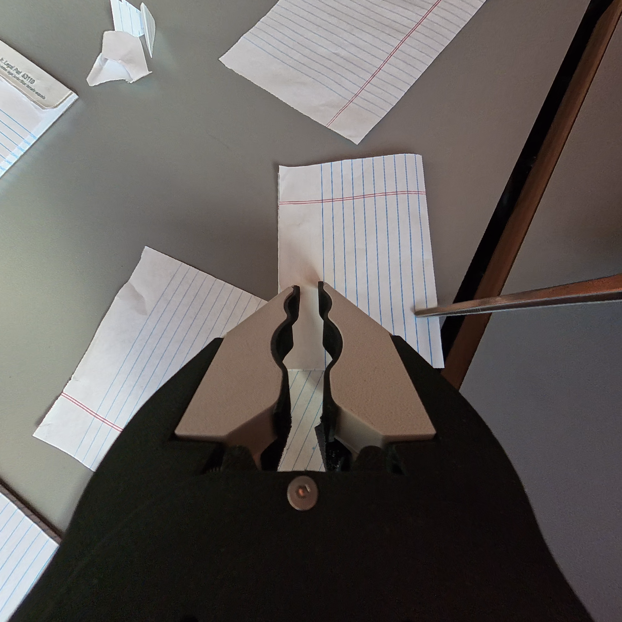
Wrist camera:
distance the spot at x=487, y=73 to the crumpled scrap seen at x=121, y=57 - 0.26 metres
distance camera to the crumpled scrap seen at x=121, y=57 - 0.19 metres
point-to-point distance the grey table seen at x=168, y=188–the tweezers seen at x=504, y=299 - 0.20 metres
